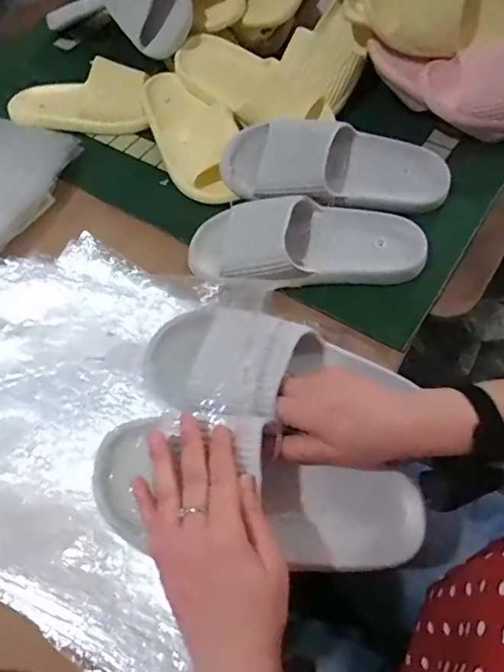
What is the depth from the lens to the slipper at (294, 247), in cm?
58.8
